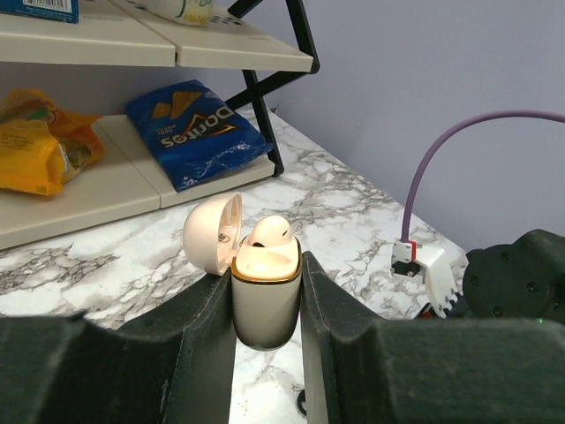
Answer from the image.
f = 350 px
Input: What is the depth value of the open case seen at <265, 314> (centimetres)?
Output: 10.4 centimetres
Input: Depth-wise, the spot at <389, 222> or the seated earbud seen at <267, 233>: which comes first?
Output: The seated earbud seen at <267, 233>
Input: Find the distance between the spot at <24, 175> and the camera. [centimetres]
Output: 38.3 centimetres
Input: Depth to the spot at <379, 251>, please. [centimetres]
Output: 59.6 centimetres
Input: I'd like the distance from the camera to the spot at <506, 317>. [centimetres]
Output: 22.8 centimetres
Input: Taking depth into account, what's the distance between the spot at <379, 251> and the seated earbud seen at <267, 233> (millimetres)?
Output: 500 millimetres
